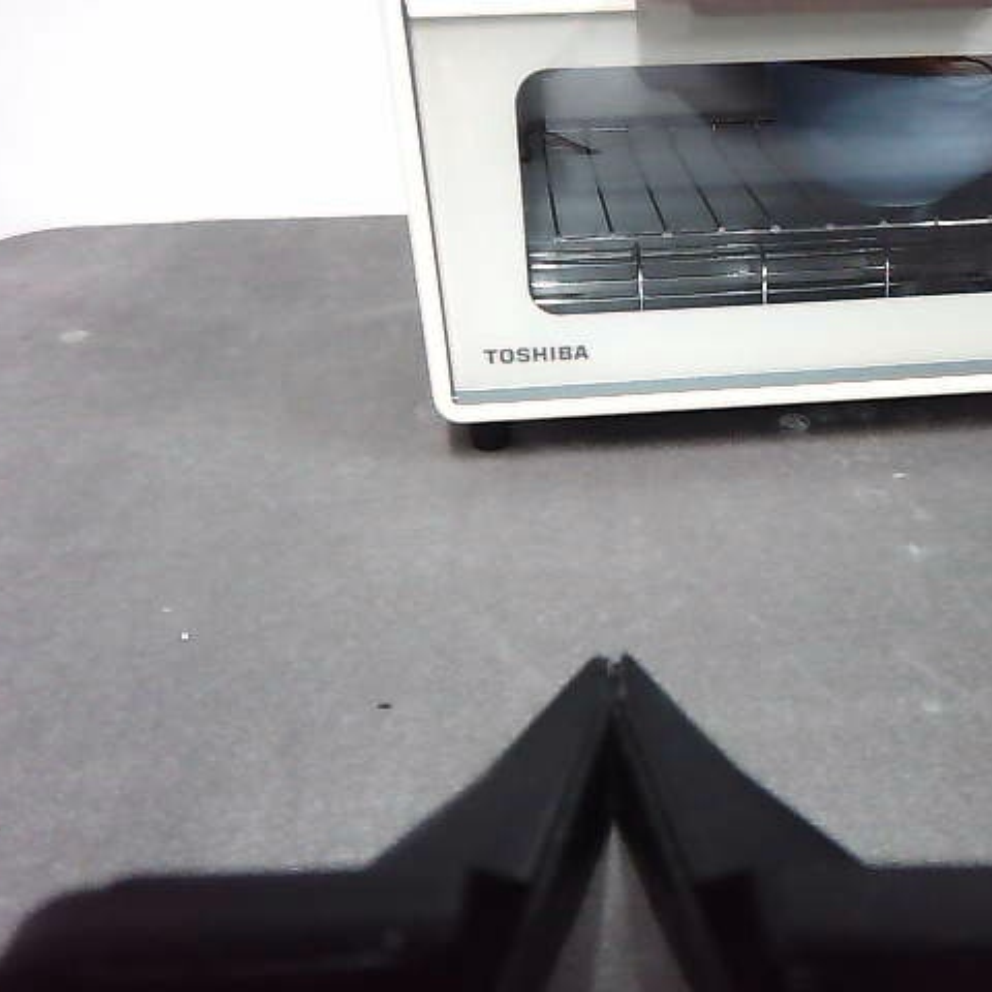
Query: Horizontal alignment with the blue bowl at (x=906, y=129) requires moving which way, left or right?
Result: Hmm, right.
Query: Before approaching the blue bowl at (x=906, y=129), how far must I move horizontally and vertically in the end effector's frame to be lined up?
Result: It's 10.2 cm right and 7.6 cm up.
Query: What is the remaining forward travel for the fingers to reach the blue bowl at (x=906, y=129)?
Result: Roughly 24.9 cm ahead of the tips.
